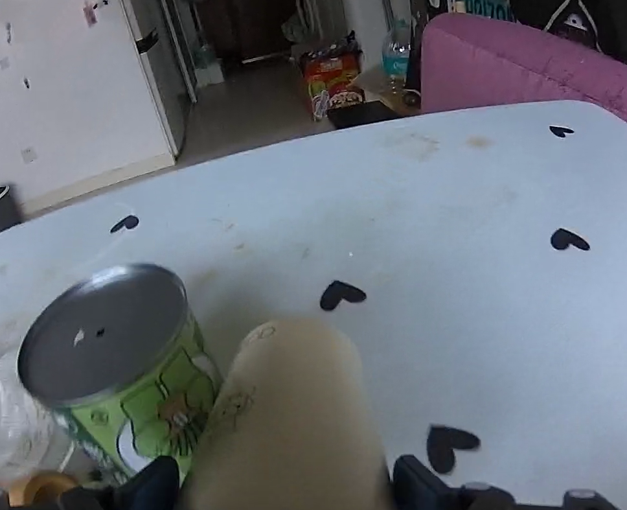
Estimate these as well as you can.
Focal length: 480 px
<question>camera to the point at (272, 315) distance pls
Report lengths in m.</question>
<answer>I'd say 0.28 m.</answer>
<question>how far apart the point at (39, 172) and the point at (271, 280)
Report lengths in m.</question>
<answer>approx 2.52 m</answer>
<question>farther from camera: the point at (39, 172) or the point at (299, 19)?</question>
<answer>The point at (299, 19) is farther.</answer>
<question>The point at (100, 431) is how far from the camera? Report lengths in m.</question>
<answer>It's about 0.15 m away.</answer>
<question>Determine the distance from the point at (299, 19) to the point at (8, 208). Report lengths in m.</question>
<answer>About 2.64 m.</answer>
